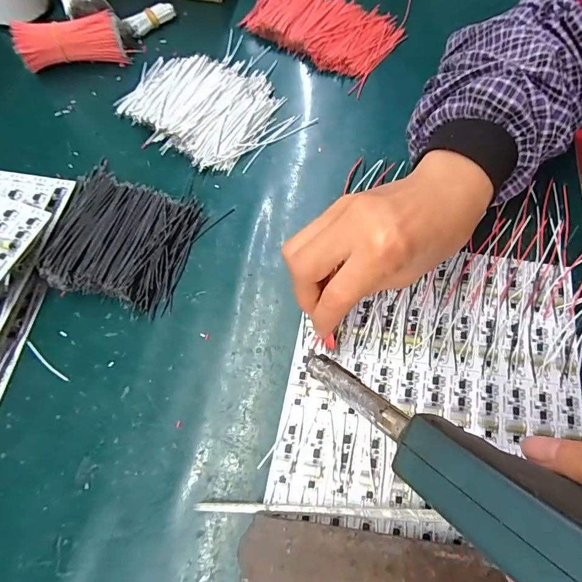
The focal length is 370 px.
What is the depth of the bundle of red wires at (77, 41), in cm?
34.7
